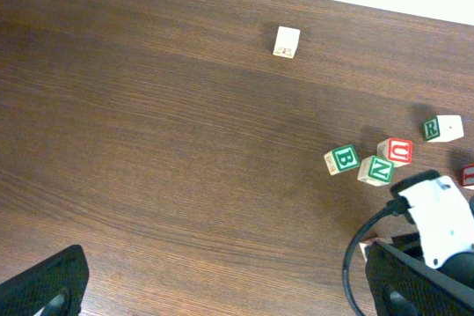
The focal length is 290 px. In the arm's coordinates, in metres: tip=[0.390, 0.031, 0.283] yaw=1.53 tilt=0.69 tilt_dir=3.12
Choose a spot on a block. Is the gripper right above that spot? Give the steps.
Block: at (442, 127)
Spot straight below the gripper: (230, 235)
Offset right in the picture: about 0.281 m
Offset up in the picture: about 0.141 m
Picture right, in the arm's axes = (cos(yaw), sin(yaw)) = (cos(1.53), sin(1.53)) = (0.041, 0.999)
Picture up, in the arm's axes = (-sin(yaw), cos(yaw)) = (-0.999, 0.041)
Move = offset right * picture right + offset up * picture up = 0.281 * (0.041, 0.999) + 0.141 * (-0.999, 0.041) = (-0.129, 0.287) m
New position = tip + move = (0.390, 0.031) + (-0.129, 0.287) = (0.261, 0.318) m
Length of the move = sqrt((-0.129)^2 + 0.287^2) = 0.315 m
Lined up (within 0.02 m)? 0.315 >= 0.02, so no
